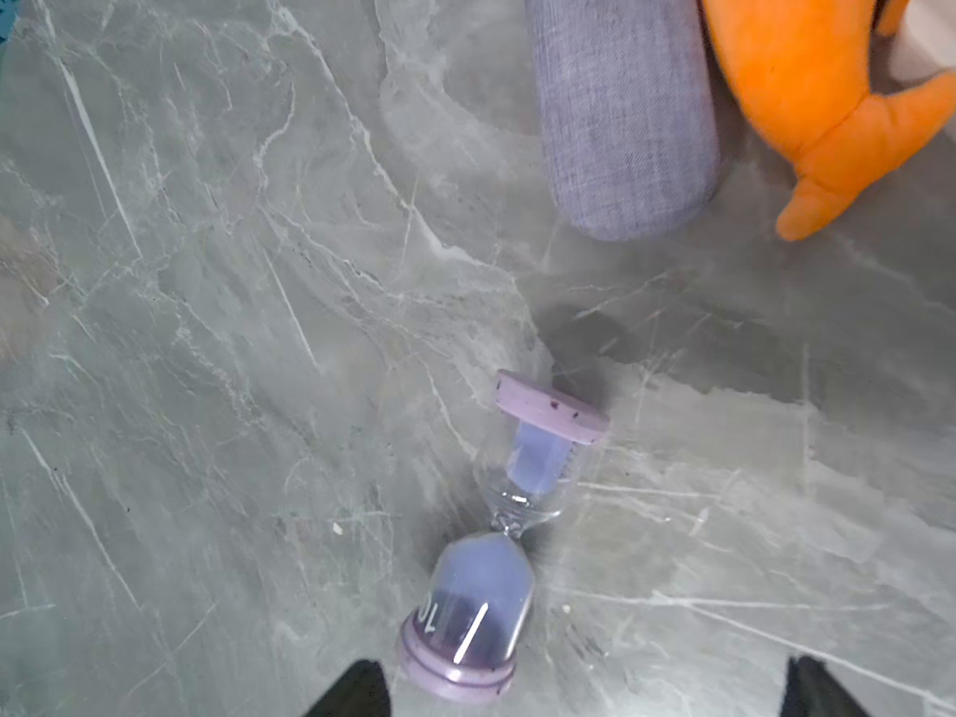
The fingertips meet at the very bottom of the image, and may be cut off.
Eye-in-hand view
### State the up/down offset of the grey fabric case at [616, 73] from the gripper's pointing line in the gripper's frame. Measure in centimeters.
up 9.2cm

### Is the gripper going to be short of the grey fabric case at [616, 73] even after moving 20cm in the direction it points? Write 1 for yes and 0 for no.
0

### How far should you strafe to line up with the grey fabric case at [616, 73]? Measure in centimeters.
right 1.3cm

